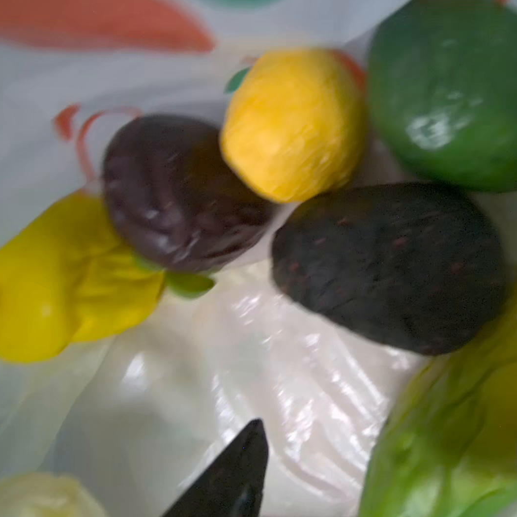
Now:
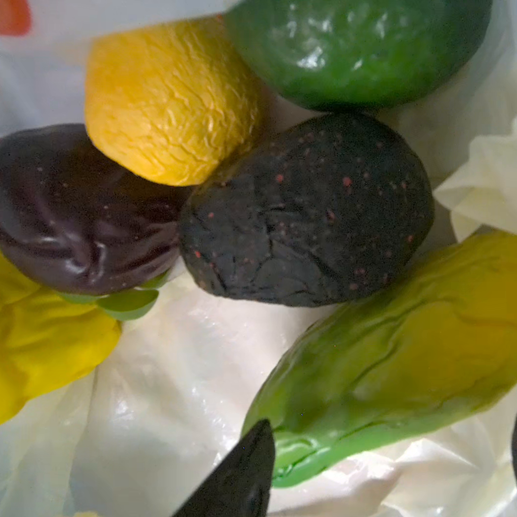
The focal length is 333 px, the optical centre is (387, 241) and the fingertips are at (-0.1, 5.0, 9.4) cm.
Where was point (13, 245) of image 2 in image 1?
[121, 210]
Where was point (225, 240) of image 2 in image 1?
[326, 266]
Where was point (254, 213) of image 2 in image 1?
[368, 260]
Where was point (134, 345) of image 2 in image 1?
[166, 318]
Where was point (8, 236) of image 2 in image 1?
[120, 202]
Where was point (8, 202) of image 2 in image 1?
[136, 175]
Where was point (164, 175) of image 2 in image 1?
[276, 190]
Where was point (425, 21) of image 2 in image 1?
out of view
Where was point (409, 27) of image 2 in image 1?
out of view
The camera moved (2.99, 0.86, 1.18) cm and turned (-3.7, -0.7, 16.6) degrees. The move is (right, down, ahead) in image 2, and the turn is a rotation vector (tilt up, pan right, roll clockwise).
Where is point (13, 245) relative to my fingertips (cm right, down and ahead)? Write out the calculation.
Same point in image 1: (121, 210)
Lens distortion: small
With the camera's turn undone = (121, 210) rotated by (3.7, 0.7, -16.6) degrees = (127, 265)
Parallax in x = 127 - 13 = 114 px
Pixels from centre = 127 - 387 = -260 px
Depth = (focal length · move right - pixels from centre · move ahead) / parallax = (333 · 2.99 - (-260) · 1.18) / 114 = (995.67 - (-306.8)) / 114 = 1302.47 / 114 = 11.4 cm
Right of the camera = (x - centre x) · depth / focal length = (13 - 387) · 11.4 / 333 = -12.8 cm
Down from the camera = (y - centre y) · depth / focal length = (245 - 241) · 11.4 / 333 = 0.1 cm
Offset = (right, down, depth) - fingertips = (-12.8, 0.1, 11.4) - (-0.1, 5.0, 9.4) = (-12.7, -4.9, 2.0) cm
Would closing now pinch that exact spot? no
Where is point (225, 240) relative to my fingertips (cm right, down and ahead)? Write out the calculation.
Same point in image 1: (326, 266)
Lens distortion: small
With the camera's turn undone = (326, 266) rotated by (3.7, 0.7, -16.6) degrees = (337, 260)
Parallax in x = 337 - 225 = 112 px
Pixels from centre = 337 - 387 = -50 px
Depth = (focal length · move right - pixels from centre · move ahead) / parallax = (333 · 2.99 - (-50) · 1.18) / 112 = (995.67 - (-59)) / 112 = 1054.67 / 112 = 9.4 cm
Right of the camera = (x - centre x) · depth / focal length = (225 - 387) · 9.4 / 333 = -4.6 cm
Down from the camera = (y - centre y) · depth / focal length = (240 - 241) · 9.4 / 333 = 0.0 cm
Offset = (right, down, depth) - fingertips = (-4.6, 0.0, 9.4) - (-0.1, 5.0, 9.4) = (-4.5, -5.0, 0.0) cm
Would closing now pinch that exact spot? no
